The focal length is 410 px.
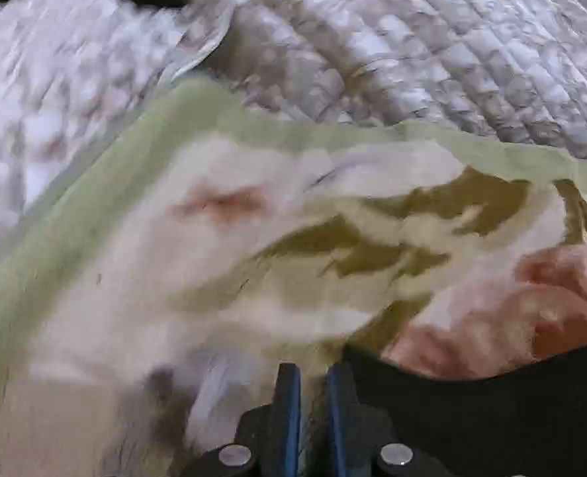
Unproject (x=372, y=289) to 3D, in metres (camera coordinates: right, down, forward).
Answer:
(0.041, 0.027, 0.210)

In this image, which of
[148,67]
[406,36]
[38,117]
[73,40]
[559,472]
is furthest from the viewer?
[406,36]

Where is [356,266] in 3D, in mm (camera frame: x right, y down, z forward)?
(33, 15, 215)

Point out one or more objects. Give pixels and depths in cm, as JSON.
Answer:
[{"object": "floral blanket", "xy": [248, 264], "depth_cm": 20.0}]

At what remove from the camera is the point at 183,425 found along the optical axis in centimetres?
14.4

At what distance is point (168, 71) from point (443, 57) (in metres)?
0.270

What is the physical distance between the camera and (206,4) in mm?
357

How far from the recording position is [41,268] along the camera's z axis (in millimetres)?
173

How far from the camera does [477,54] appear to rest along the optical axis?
1.180 feet

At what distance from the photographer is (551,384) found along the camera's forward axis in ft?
0.540

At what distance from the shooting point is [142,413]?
15.3 centimetres

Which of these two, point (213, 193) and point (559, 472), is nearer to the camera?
point (559, 472)

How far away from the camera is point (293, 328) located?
0.576 ft

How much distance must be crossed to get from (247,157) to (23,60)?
193mm

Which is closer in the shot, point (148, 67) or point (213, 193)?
point (213, 193)

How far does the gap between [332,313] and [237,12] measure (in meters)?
0.324

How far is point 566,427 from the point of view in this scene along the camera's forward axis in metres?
0.146

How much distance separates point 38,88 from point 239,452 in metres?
0.245
